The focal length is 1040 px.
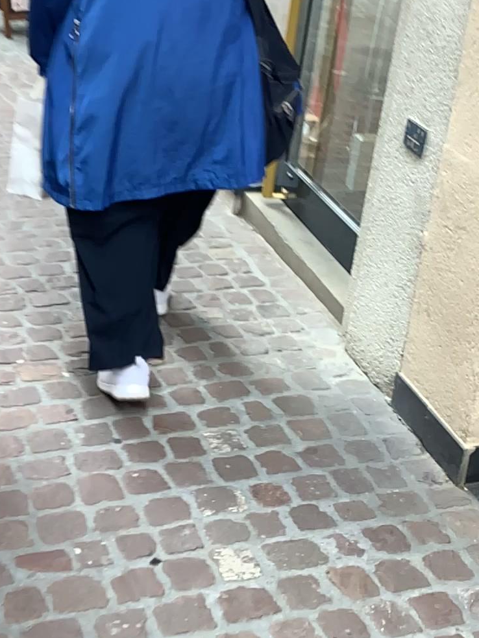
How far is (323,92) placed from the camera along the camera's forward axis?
3785mm

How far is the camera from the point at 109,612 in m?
1.93

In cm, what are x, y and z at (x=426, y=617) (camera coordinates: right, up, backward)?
(35, -56, -196)

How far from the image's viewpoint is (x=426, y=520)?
2.26 m

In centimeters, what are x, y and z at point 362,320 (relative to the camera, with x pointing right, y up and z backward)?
(33, 0, -281)

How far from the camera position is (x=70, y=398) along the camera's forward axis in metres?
2.63

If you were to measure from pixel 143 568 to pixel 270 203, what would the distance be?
7.18 ft

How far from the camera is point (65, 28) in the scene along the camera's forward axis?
2437 mm

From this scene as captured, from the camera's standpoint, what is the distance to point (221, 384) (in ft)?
9.09

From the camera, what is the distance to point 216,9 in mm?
2409

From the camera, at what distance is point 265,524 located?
2.21m

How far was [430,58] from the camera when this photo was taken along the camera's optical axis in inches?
97.5

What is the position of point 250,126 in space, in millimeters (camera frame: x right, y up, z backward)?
(27, 481, -2569)
